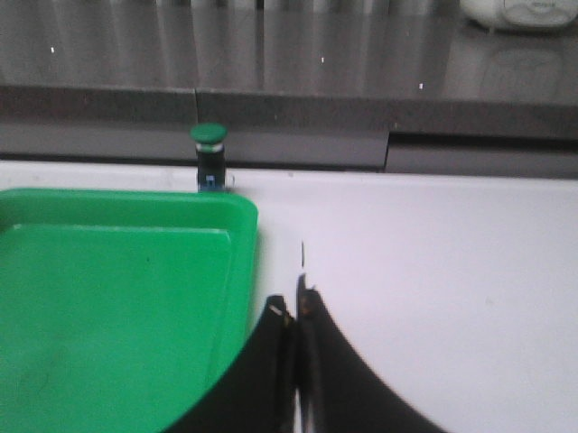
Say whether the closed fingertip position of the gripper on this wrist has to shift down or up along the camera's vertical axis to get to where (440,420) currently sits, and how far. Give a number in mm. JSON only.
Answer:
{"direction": "down", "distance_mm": 97}

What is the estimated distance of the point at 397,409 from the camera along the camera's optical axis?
0.066 meters

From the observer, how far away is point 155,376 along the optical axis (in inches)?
11.24

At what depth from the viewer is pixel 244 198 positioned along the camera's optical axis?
1.391 ft

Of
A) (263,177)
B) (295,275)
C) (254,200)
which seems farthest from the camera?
(263,177)

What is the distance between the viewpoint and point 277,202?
0.482 meters

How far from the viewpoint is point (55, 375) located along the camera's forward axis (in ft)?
0.929

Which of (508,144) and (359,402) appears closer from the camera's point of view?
(359,402)

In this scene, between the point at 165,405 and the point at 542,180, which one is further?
the point at 542,180

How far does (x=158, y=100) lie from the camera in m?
0.499

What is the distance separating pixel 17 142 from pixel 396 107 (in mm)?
453

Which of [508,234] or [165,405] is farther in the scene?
[508,234]

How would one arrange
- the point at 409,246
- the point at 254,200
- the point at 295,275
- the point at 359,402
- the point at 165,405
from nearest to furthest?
the point at 359,402
the point at 165,405
the point at 295,275
the point at 409,246
the point at 254,200

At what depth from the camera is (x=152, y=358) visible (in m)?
0.298

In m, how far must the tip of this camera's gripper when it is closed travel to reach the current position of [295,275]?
0.264

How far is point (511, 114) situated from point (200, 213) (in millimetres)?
359

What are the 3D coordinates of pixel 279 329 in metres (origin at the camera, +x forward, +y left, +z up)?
(0.092, 0.001, -0.026)

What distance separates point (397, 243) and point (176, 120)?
281mm

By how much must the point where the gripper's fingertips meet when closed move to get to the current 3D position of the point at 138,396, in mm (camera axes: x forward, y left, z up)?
(157, 93, -84)

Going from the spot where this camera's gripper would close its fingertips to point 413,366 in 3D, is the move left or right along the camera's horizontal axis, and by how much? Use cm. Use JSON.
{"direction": "right", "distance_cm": 8.3}

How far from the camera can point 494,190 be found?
1.701ft

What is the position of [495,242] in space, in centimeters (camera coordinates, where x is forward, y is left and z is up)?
(43.1, -20.1, -3.5)

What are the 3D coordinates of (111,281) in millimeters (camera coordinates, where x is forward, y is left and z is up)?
(359, 140, -61)

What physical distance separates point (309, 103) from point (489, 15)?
21.53 inches

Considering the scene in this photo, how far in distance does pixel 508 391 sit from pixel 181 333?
22.0 centimetres

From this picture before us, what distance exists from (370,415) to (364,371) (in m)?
0.013

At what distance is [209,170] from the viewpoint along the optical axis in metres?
0.458
